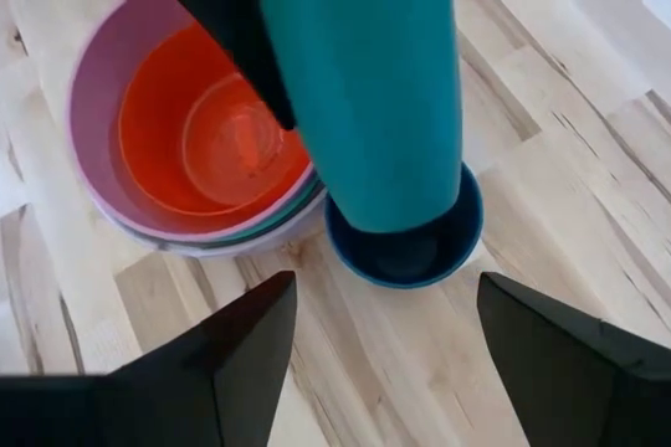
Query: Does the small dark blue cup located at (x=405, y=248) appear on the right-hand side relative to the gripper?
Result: yes
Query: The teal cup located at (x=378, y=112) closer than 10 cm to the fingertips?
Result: yes
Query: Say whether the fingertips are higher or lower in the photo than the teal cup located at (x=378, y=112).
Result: lower
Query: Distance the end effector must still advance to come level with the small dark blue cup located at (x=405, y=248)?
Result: 16.6 cm
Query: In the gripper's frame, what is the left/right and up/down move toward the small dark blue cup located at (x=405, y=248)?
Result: right by 2.6 cm and down by 6.1 cm
